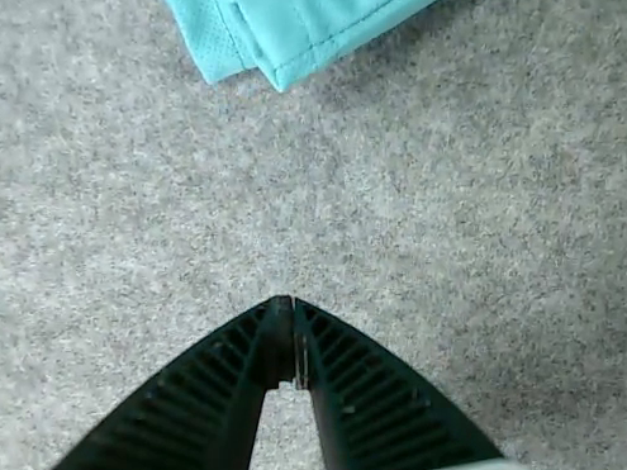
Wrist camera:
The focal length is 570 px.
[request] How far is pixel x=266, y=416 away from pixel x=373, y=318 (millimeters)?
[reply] 53
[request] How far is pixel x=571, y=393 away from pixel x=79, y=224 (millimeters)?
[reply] 177
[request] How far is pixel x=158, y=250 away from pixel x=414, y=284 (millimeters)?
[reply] 85
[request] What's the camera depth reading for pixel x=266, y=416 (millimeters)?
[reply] 209
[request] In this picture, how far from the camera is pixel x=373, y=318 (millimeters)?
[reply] 197
